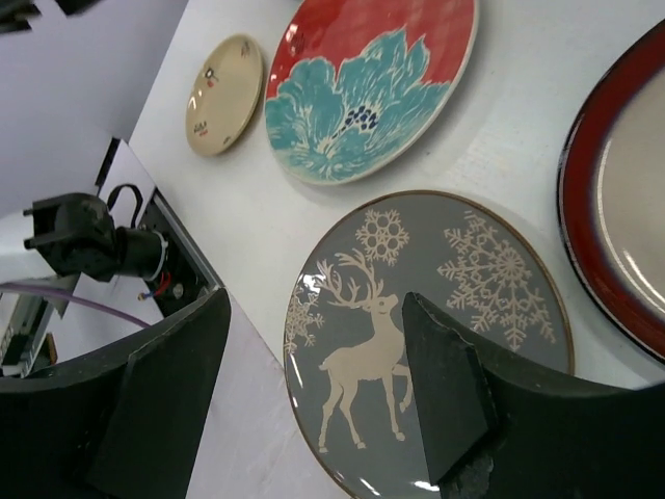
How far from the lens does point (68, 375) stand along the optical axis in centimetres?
7.0

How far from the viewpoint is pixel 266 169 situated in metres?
0.43

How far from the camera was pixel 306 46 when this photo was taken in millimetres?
393

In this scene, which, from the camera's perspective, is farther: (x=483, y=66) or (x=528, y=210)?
(x=483, y=66)

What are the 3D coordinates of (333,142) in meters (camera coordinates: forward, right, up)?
(0.353, 0.000, 0.098)

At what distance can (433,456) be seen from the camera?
4.23 inches

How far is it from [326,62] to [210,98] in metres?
0.21

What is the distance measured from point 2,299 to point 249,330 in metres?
0.88

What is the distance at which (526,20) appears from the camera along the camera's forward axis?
0.27 meters

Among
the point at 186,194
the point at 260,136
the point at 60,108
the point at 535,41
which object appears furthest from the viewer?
the point at 60,108

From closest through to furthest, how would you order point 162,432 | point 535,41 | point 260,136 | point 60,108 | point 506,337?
point 162,432
point 506,337
point 535,41
point 260,136
point 60,108

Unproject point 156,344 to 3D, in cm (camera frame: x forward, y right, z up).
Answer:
(9.2, -4.0, -2.0)

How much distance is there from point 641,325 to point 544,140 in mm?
120

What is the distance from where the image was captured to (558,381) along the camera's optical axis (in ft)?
0.23

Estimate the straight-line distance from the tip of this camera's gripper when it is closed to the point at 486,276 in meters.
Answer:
0.14

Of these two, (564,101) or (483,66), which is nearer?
(564,101)

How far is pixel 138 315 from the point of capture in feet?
1.87

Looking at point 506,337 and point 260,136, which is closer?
point 506,337

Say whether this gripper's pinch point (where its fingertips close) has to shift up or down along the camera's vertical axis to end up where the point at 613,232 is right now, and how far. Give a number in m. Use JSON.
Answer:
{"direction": "up", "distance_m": 0.029}

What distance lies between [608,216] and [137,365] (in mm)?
238

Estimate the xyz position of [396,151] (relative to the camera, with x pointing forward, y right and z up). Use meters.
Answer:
(0.290, 0.045, 0.075)

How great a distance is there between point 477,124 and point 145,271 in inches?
16.60

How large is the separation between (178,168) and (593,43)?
19.48 inches

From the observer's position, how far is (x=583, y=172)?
21.9cm

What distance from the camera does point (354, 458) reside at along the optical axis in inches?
11.39

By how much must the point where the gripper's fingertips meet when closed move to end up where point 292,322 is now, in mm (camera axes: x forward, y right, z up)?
(191, -27, -39)

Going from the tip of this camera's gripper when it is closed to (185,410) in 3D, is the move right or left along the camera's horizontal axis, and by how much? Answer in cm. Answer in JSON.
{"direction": "left", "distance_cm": 3.2}
